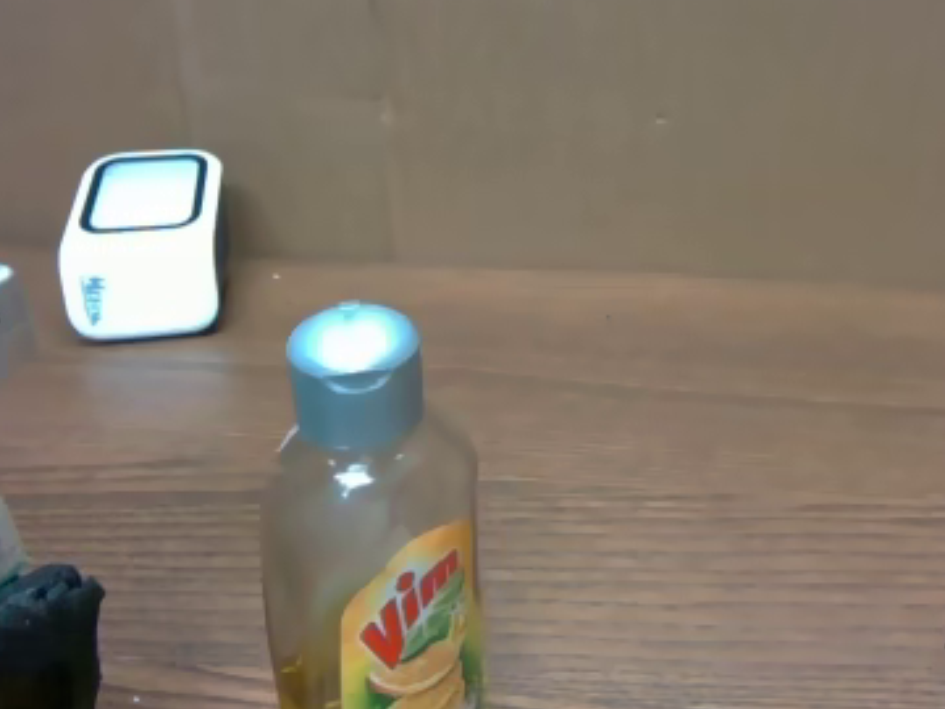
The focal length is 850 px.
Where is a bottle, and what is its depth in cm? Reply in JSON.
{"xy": [371, 510], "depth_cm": 20.4}
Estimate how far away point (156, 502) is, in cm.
39.2
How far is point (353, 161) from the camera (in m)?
0.620
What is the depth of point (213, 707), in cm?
29.4
